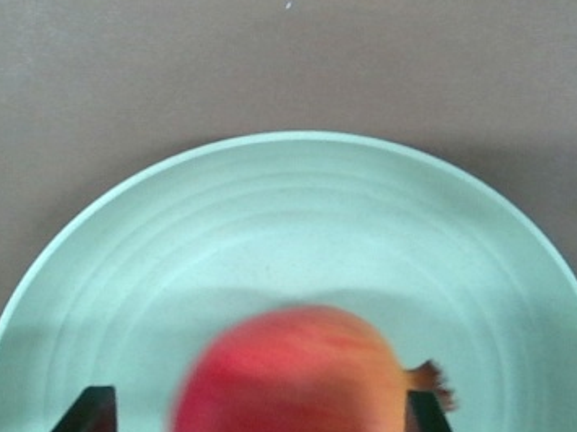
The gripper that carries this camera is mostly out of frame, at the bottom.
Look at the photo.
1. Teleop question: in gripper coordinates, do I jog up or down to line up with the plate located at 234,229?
up
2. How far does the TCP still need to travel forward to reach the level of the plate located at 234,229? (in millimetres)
70
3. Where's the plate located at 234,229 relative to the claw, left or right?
left
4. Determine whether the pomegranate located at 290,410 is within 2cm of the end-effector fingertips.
yes
